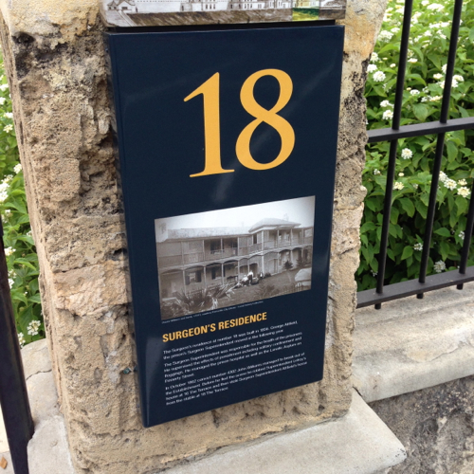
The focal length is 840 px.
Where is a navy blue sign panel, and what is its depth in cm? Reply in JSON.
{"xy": [227, 208], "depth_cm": 107.8}
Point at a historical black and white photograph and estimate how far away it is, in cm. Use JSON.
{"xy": [234, 255], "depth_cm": 110.9}
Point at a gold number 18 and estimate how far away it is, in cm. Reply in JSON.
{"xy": [250, 128], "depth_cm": 105.2}
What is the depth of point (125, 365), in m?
1.155
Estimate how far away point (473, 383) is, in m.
1.517
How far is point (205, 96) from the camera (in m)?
1.014
